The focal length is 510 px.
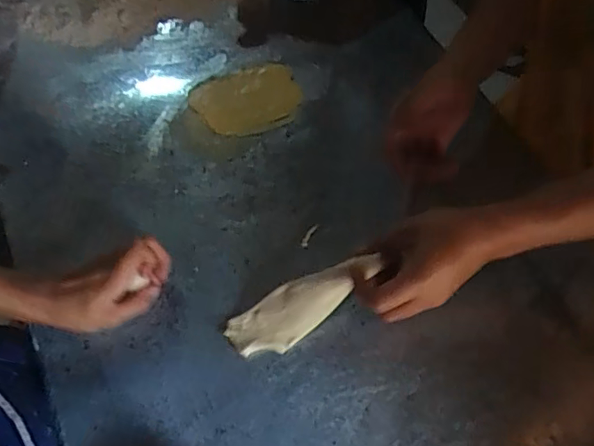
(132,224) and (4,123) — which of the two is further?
(4,123)

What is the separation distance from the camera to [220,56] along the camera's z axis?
753 millimetres

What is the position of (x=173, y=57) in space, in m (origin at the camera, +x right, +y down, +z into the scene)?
(-0.182, -0.245, 0.758)

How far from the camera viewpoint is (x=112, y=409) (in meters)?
0.51

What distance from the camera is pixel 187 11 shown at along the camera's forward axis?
807 millimetres

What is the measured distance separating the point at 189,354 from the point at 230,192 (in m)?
0.20

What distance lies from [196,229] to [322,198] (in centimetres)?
15.6

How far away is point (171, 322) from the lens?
1.814 ft

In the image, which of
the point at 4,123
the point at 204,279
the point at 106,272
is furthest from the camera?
the point at 4,123

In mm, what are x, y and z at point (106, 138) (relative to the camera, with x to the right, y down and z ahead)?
(-252, -112, 678)

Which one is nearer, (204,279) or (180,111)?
(204,279)

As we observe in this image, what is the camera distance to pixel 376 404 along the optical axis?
50.8 cm

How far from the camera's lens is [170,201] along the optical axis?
629mm

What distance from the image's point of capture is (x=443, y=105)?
0.56 m

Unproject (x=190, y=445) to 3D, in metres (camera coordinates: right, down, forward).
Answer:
(-0.103, 0.214, 0.493)

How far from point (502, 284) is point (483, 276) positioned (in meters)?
0.02

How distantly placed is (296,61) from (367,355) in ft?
1.46

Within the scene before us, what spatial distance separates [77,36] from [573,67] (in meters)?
0.72

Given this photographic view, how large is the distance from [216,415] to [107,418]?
107 mm

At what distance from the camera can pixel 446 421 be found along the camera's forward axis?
19.63 inches

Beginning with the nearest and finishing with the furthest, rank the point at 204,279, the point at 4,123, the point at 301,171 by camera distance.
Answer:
1. the point at 204,279
2. the point at 301,171
3. the point at 4,123

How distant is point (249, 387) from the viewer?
519 mm

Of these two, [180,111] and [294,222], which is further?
[180,111]
